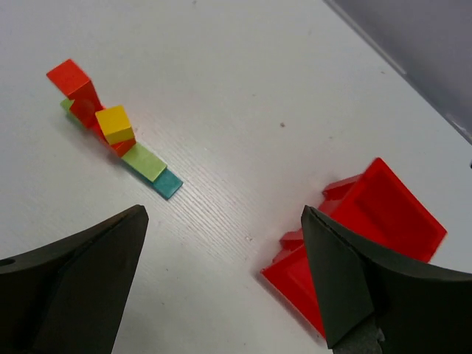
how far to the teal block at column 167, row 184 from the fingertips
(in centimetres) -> About 18.6 cm straight-line.
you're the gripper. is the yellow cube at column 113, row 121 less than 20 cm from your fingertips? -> yes
